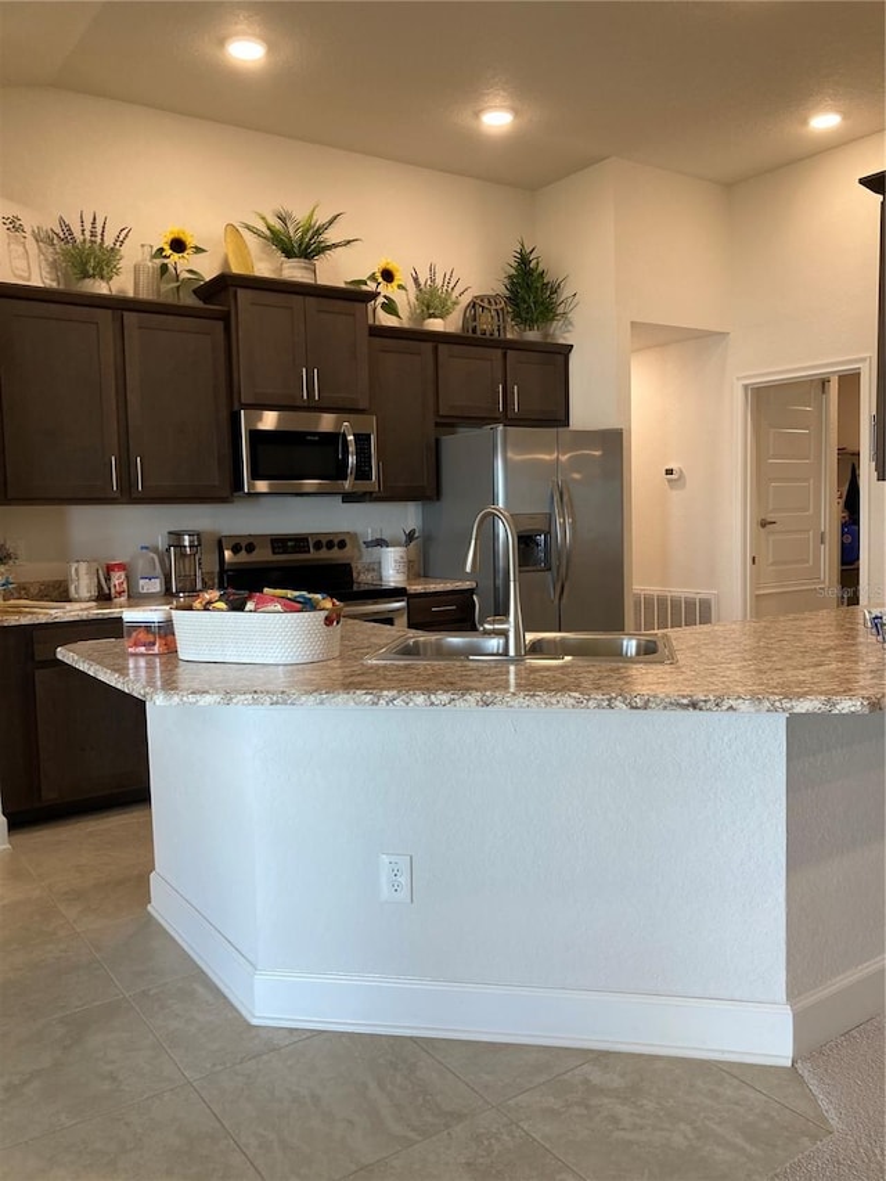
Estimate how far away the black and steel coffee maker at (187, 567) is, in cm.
439.1
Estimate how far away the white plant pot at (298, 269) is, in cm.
444.5
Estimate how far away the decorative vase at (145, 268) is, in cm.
417.6
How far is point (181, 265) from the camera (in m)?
4.289
